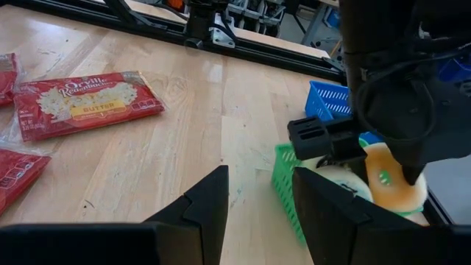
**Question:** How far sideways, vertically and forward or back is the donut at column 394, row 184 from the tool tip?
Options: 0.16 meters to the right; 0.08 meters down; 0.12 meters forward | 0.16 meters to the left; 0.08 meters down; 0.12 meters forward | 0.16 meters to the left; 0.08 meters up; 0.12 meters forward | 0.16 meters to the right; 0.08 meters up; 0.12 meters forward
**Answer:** 0.16 meters to the right; 0.08 meters down; 0.12 meters forward

